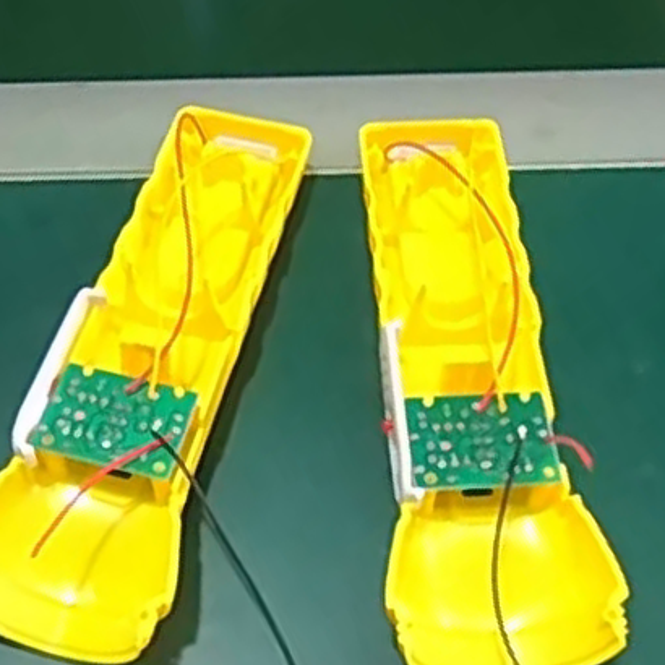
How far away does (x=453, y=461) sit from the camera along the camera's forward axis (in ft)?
0.830

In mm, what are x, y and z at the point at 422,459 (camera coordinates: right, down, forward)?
(22, 31, 253)

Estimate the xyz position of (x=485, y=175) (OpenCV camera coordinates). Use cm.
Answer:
(4.5, -4.6, 31.3)

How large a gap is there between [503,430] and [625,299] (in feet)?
0.235

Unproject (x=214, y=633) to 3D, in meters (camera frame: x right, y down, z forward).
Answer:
(-0.029, 0.074, 0.257)

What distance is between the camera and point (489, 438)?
25.7 centimetres

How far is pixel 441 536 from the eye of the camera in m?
0.259

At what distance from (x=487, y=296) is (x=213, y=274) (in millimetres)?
77

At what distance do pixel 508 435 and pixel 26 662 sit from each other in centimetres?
12.9

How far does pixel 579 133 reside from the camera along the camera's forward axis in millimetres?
340

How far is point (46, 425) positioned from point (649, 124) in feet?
0.713

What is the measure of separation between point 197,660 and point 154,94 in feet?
0.602

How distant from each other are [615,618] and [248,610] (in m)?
0.087

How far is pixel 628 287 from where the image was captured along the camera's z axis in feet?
1.009

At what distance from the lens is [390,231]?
30.8 cm

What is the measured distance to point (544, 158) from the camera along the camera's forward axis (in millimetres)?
336

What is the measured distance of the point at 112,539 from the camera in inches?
10.20

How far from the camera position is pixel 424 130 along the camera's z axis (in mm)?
321
